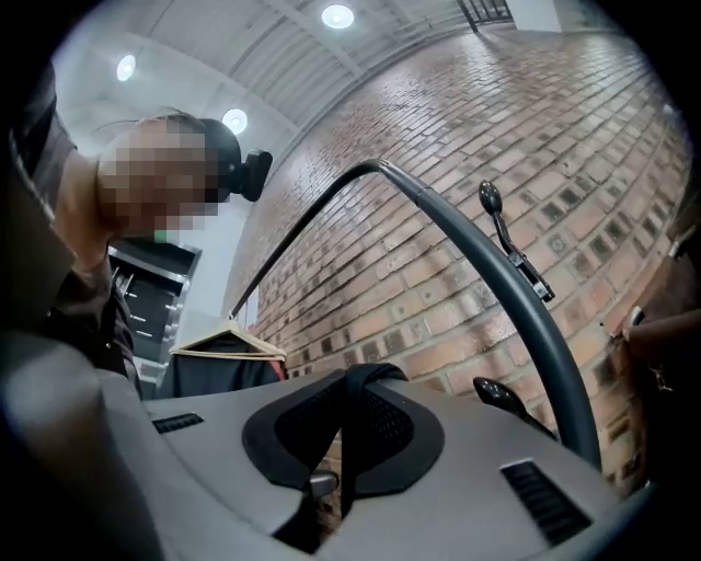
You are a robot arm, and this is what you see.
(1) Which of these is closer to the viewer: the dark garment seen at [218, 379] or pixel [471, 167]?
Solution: Pixel [471, 167] is the nearer one.
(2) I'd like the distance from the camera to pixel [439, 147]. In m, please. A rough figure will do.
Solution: 0.47m or so.
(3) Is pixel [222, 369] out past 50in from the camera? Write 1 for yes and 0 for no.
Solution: 0
